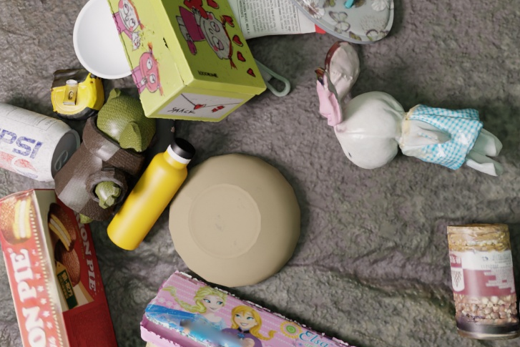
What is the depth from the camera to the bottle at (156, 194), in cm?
75.0
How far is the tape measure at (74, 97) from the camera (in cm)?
81.8
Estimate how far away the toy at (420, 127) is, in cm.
67.6
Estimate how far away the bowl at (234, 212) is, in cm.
73.2
